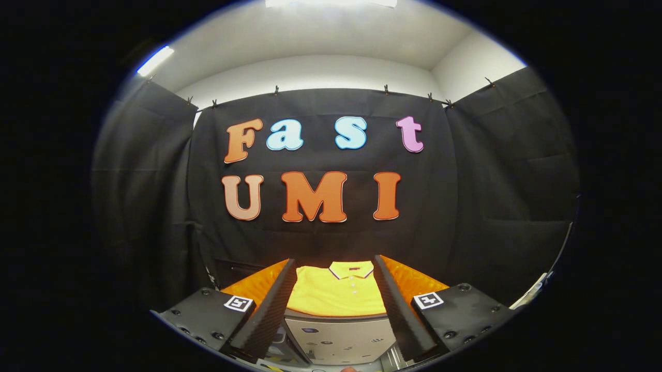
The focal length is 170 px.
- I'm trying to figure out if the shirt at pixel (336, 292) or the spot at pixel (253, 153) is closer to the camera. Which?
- the shirt at pixel (336, 292)
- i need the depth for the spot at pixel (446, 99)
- ~116.9 cm
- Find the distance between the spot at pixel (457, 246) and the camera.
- ~97.0 cm
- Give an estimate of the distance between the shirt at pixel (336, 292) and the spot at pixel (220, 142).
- ~127.5 cm
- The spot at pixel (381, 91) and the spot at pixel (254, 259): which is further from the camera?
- the spot at pixel (381, 91)
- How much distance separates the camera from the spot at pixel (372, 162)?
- ~102.4 cm
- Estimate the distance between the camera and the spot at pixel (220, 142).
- ~98.7 cm
